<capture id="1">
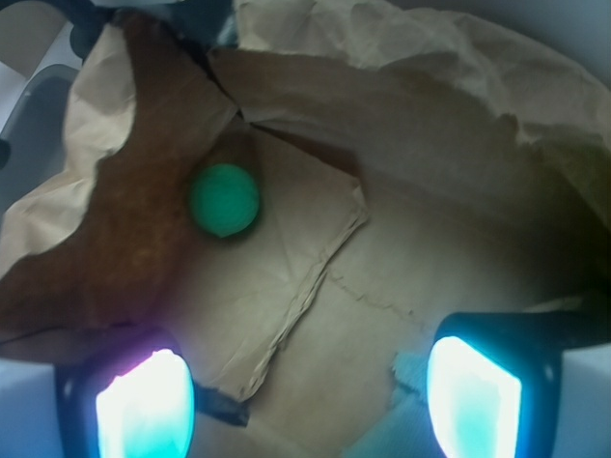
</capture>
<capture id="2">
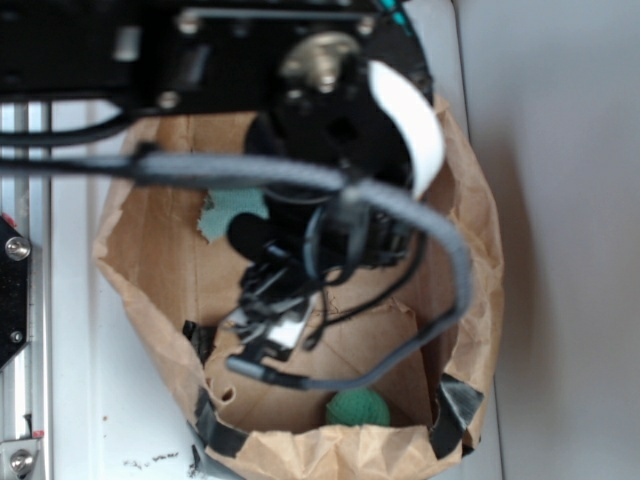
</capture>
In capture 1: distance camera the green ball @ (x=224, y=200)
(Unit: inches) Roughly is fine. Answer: 7 inches.
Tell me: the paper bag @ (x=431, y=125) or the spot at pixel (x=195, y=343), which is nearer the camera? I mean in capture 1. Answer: The paper bag @ (x=431, y=125).
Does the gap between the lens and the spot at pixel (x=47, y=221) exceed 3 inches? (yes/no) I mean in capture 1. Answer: Yes.
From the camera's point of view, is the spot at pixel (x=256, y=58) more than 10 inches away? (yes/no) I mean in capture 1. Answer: No.
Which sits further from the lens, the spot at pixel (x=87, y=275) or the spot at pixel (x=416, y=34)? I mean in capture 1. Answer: The spot at pixel (x=87, y=275).
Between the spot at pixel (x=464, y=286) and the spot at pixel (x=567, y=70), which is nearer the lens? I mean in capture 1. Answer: The spot at pixel (x=567, y=70).
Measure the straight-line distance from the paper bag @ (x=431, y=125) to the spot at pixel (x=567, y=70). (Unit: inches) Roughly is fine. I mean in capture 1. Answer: 3 inches.
